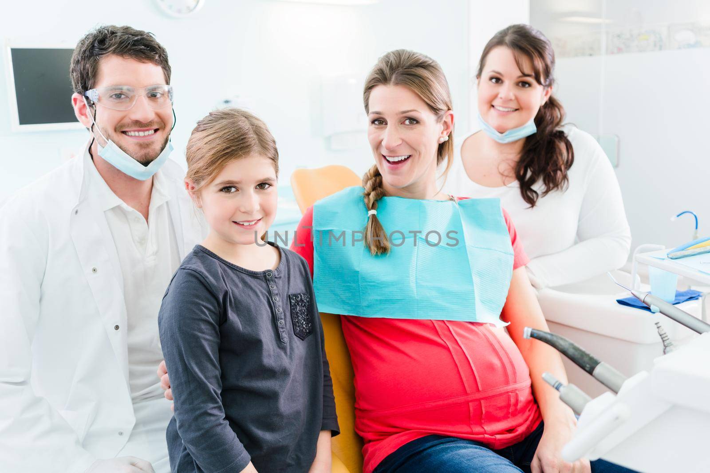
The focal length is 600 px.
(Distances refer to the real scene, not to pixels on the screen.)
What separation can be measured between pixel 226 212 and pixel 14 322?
0.51 metres

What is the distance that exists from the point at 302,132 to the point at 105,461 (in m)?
2.39

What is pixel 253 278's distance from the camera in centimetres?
113

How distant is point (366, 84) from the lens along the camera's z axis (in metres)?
1.46

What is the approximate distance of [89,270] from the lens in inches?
52.5

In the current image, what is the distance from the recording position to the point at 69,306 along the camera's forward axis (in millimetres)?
1335

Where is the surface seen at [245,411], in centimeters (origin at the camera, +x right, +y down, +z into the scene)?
(-19, 31, 105)

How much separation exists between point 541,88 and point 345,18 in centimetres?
180

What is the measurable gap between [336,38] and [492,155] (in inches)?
67.8

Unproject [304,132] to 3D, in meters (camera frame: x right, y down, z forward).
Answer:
(-0.28, -0.58, 3.35)

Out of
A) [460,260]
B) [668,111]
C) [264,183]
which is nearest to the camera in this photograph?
[264,183]

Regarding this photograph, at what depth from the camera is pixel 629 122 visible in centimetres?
376

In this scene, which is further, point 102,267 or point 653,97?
point 653,97

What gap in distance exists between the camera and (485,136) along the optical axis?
6.89 ft

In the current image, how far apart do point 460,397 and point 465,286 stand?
27 centimetres

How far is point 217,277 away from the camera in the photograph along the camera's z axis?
1.06 metres

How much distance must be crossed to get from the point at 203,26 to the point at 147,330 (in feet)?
6.38

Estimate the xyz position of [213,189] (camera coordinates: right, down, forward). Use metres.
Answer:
(-0.26, -0.09, 1.11)

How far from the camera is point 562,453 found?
2.13 feet

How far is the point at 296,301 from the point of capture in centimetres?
120

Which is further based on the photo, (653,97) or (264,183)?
(653,97)

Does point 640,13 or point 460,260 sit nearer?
point 460,260

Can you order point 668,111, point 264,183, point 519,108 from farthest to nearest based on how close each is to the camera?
point 668,111
point 519,108
point 264,183
